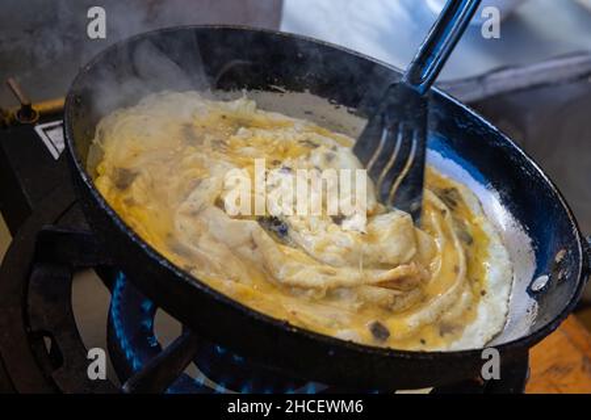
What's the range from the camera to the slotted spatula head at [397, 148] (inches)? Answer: Around 21.6 in
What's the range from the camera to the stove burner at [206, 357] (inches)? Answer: Around 20.7 in
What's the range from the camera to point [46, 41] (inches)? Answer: Around 25.9 in
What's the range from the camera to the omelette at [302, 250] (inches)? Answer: Around 20.4 in
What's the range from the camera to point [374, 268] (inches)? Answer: Around 20.5 in
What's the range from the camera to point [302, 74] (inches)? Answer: Around 23.7 in
